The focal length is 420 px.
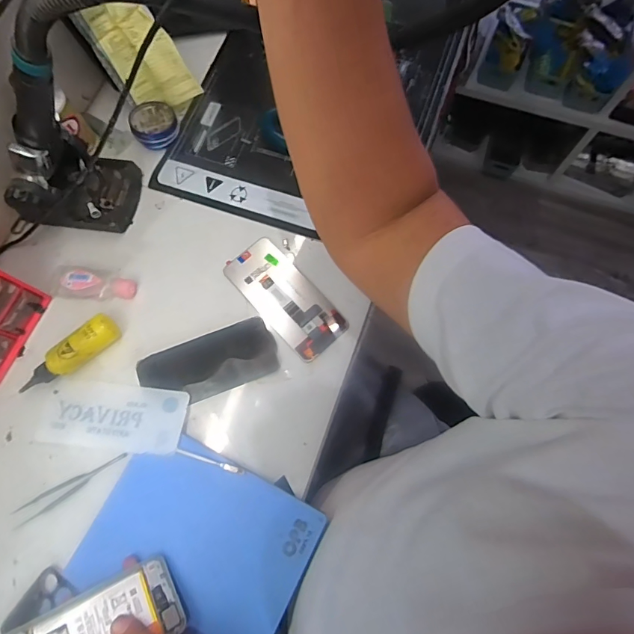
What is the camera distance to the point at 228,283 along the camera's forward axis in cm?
52.2

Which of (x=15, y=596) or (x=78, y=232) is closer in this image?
(x=15, y=596)

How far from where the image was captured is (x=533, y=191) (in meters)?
1.370

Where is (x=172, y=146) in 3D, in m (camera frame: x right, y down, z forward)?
(-0.200, -0.236, 0.576)

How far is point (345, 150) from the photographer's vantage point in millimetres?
267

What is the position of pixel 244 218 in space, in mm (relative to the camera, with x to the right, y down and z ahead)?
(-95, -128, 541)

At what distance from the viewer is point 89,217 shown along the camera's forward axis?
1.763ft

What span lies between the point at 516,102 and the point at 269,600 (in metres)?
1.314

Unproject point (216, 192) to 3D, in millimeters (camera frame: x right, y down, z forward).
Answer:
(-134, -165, 553)

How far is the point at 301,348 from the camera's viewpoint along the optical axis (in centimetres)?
49.0

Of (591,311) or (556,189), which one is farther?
(556,189)

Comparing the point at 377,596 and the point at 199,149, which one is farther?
the point at 199,149

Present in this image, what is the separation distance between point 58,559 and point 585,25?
1547 millimetres

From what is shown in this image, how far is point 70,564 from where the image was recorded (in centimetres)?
43.8

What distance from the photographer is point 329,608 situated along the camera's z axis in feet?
1.194

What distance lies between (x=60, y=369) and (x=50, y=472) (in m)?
0.117

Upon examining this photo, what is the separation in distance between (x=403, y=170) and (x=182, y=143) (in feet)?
1.346

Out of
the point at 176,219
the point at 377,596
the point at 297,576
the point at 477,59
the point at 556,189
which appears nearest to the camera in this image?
the point at 377,596

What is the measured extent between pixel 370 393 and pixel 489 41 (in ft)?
3.358

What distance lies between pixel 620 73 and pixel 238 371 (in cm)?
121.4

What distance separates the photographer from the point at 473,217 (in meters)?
1.504

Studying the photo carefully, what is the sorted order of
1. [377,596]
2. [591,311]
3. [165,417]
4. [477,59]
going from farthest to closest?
[477,59]
[165,417]
[377,596]
[591,311]

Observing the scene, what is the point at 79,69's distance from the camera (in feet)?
1.865
